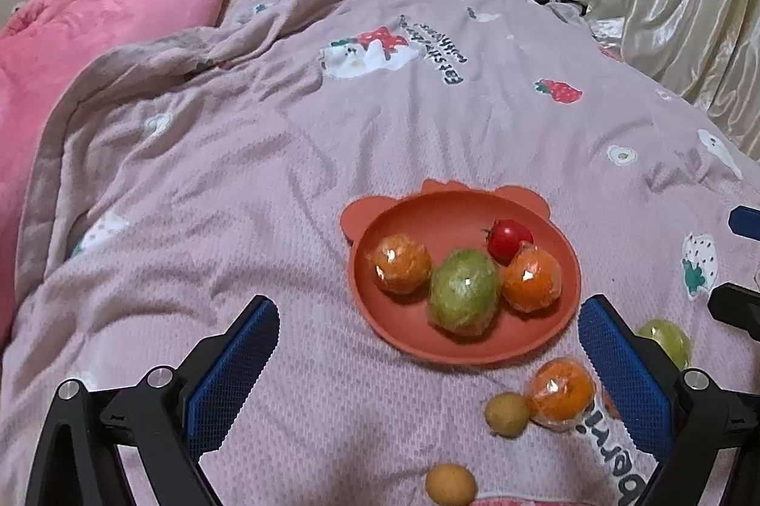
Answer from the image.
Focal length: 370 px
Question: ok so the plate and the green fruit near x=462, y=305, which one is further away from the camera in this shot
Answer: plate

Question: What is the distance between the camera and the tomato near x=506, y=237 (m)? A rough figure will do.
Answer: 0.26

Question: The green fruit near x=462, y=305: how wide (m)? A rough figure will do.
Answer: 0.04

